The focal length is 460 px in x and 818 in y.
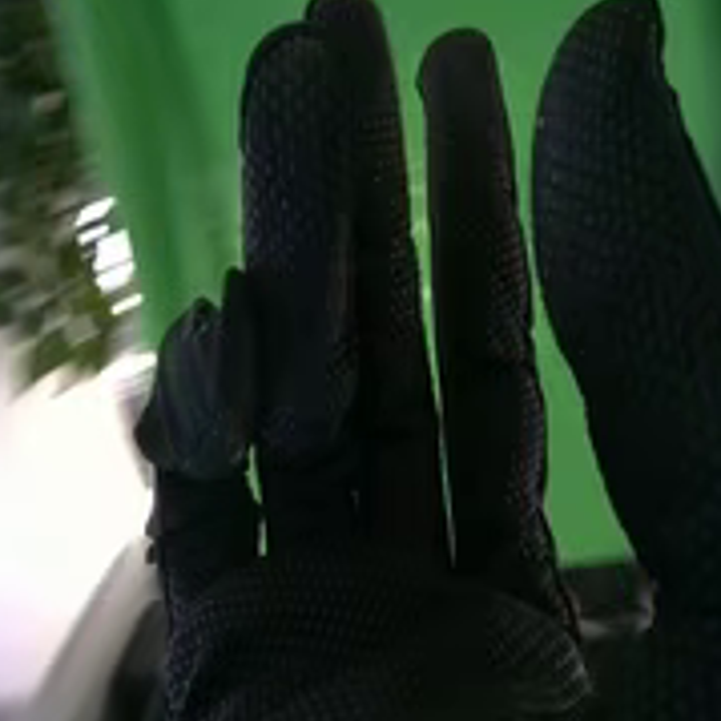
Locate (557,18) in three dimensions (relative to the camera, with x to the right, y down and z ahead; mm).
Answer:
(438, -427, 989)

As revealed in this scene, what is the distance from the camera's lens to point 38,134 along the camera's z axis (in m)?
2.388

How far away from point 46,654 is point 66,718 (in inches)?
10.28

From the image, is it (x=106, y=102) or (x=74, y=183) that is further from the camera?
(x=74, y=183)

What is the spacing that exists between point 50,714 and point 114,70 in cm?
239.5

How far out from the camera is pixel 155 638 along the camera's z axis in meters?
3.191

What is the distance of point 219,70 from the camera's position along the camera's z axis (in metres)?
1.118

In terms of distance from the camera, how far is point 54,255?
8.122ft

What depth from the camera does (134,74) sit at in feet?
3.745

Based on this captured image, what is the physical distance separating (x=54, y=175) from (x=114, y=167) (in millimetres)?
1642

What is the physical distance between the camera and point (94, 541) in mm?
2982

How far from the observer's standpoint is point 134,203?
118.8 cm

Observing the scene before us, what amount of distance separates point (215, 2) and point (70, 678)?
2646 mm

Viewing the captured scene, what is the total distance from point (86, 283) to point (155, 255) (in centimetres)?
164.2

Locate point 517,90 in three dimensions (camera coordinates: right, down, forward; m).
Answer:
(0.362, -0.350, 1.034)

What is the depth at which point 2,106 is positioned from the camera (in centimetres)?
233.4

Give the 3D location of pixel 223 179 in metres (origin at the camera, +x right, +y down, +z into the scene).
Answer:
(-0.358, -0.268, 1.185)

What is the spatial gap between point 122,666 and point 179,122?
2678mm

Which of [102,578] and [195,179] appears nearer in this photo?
[195,179]

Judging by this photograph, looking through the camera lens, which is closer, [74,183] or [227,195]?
[227,195]

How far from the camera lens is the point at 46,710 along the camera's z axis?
2563 millimetres
